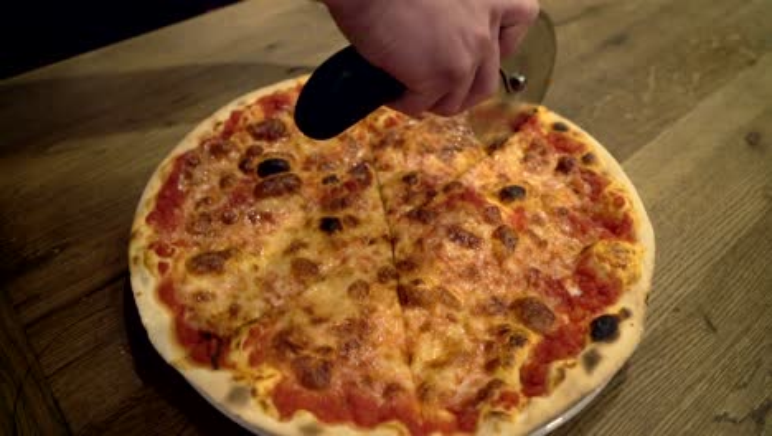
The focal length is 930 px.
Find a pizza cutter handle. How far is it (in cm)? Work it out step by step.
Pixel: (342, 94)
Endpoints: (296, 123), (385, 71)
Apparent size = sqrt((385 - 296)**2 + (123 - 71)**2) = 103 px
Physical size ~ 6.6 cm
Distance = focal length * physical size / apparent size = 930 * 6.6 / 103 = 59.6 cm
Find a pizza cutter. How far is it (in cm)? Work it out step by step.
Pixel: (378, 88)
Endpoints: (296, 108), (550, 71)
Apparent size = sqrt((550 - 296)**2 + (108 - 71)**2) = 257 px
Physical size ~ 16.7 cm
Distance = focal length * physical size / apparent size = 930 * 16.7 / 257 = 60.4 cm
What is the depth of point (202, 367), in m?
0.606
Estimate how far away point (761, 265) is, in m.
0.738
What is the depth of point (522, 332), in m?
0.631
